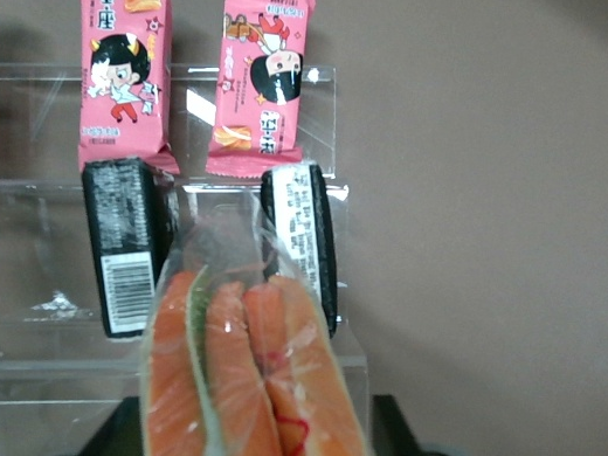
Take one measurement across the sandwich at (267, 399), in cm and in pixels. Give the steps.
Real size: about 5.0 cm
Opposite edges: (143, 399), (350, 399)
Size in the image = 350 - 143 = 207 px
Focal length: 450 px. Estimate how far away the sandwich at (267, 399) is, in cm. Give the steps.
Depth = focal length * real size / size in the image = 450 * 5.0 / 207 = 10.9 cm
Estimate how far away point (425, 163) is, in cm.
33.2
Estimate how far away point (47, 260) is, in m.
0.32
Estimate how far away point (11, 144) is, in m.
0.32
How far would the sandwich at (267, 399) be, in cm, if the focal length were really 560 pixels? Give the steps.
Depth = focal length * real size / size in the image = 560 * 5.0 / 207 = 13.5 cm
